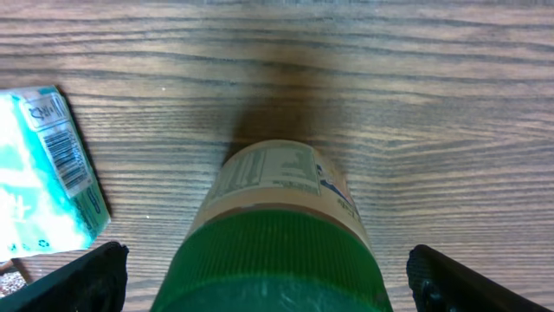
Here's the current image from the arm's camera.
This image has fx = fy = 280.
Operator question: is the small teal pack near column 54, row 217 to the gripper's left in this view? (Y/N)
Y.
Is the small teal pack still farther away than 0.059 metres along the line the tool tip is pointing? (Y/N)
N.
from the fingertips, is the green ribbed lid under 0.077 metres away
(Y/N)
Y.
